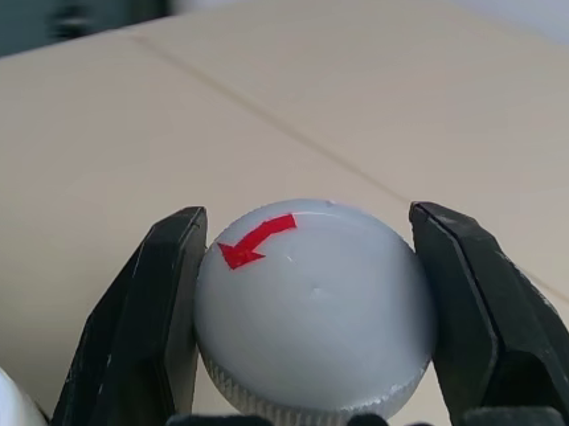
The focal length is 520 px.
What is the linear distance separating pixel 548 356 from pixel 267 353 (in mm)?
46

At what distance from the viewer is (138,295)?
0.089 m

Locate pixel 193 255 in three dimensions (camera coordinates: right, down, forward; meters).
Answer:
(-0.019, 0.009, 0.108)

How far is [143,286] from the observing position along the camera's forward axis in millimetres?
91

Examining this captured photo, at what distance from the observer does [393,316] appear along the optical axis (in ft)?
0.340

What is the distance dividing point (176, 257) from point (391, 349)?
0.144 ft

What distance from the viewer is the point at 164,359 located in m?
0.080

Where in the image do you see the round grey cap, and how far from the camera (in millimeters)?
(310,318), 101 millimeters

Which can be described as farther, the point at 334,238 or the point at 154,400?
the point at 334,238

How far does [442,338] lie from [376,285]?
0.016 metres

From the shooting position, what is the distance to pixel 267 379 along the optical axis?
0.096 meters

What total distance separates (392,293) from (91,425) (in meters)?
0.061

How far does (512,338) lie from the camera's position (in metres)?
0.081

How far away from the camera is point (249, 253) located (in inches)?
4.32

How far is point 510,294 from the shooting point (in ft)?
0.295

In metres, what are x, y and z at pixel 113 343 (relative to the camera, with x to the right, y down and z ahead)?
(-0.027, 0.020, 0.081)
